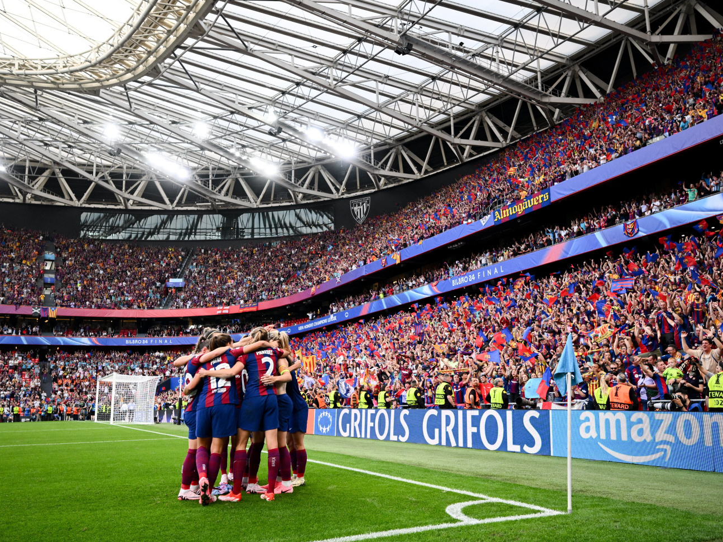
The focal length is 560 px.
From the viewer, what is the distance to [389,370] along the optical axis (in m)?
23.7

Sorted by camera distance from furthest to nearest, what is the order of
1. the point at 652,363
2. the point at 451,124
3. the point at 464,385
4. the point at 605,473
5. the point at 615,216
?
the point at 451,124 → the point at 615,216 → the point at 464,385 → the point at 652,363 → the point at 605,473

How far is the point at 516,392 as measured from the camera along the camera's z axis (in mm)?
14882

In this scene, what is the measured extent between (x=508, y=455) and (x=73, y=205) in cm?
4860

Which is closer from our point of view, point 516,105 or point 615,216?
point 615,216

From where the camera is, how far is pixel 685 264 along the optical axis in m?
17.0

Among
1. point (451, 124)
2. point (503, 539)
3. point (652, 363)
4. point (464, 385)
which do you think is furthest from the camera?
point (451, 124)

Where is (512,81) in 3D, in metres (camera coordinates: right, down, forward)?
(7.03, -8.86, 26.35)

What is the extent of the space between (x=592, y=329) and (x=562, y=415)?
20.8ft

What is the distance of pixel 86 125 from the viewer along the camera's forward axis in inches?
1383

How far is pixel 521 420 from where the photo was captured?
40.6ft

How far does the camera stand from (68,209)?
175ft

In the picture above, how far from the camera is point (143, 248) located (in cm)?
5392

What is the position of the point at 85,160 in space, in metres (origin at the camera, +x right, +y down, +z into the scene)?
(-21.29, -8.51, 43.44)

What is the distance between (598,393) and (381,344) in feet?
59.2

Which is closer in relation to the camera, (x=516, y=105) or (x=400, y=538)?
(x=400, y=538)

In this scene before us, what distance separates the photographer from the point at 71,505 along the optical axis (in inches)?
252

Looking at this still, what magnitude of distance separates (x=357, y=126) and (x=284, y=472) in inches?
1208

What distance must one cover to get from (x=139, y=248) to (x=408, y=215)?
28206mm

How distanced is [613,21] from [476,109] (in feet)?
38.4

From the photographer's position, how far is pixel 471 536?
4.78 metres

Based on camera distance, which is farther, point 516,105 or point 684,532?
point 516,105

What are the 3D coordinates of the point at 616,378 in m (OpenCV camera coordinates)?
(5.50, 2.32, 12.23)
